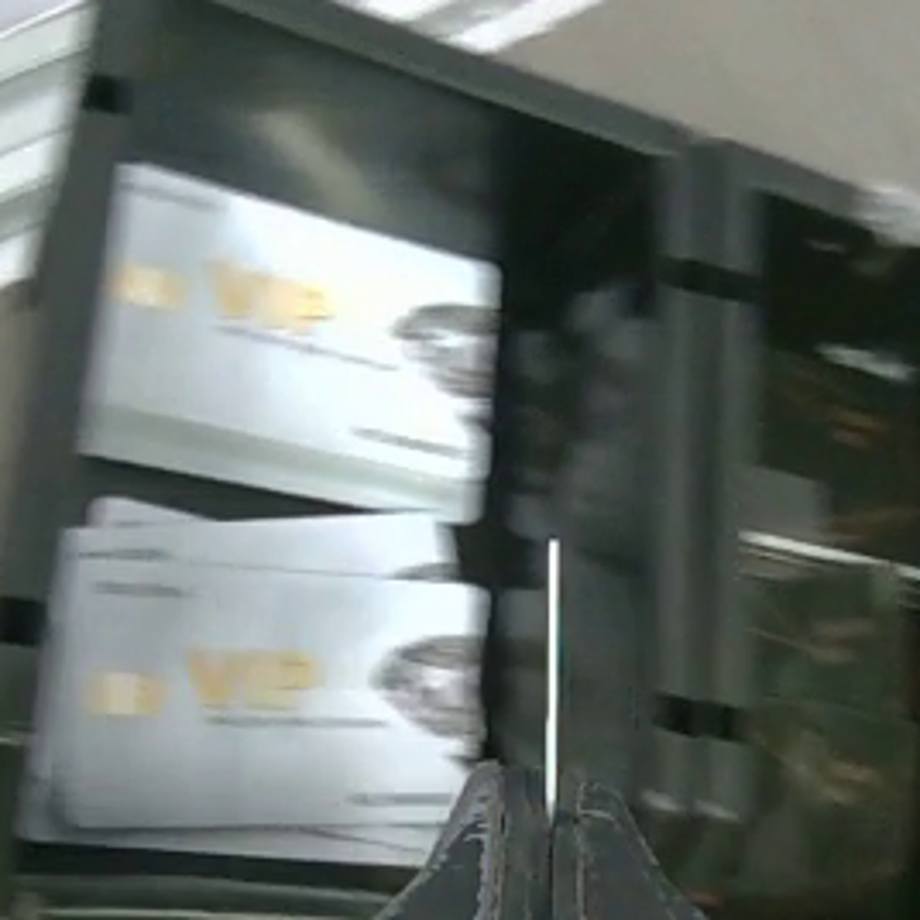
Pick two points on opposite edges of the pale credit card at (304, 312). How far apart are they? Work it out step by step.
True span ≈ 5.8 cm
Endpoints: (271, 485), (322, 219)
Span in pixels = √((322 - 271)² + (485 - 219)²) = 271 px
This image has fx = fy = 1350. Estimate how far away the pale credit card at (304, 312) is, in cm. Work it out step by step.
Depth = focal length · true span / span in pixels = 1350 · 5.8 / 271 = 28.9 cm
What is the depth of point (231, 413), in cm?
27.5
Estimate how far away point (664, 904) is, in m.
0.101
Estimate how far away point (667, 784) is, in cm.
23.6
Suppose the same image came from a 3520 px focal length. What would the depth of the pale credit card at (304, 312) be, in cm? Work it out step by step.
Depth = focal length · true span / span in pixels = 3520 · 5.8 / 271 = 75.3 cm
